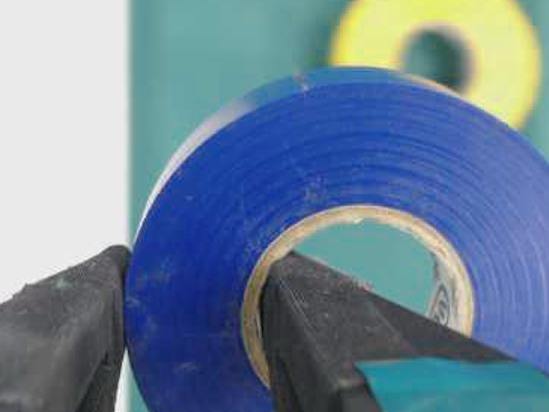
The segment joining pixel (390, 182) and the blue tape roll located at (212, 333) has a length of 4 cm.
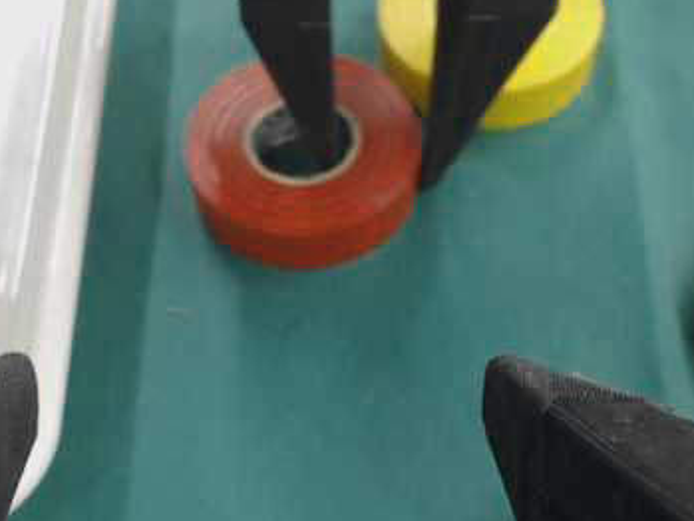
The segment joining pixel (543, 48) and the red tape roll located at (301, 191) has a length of 10 cm.
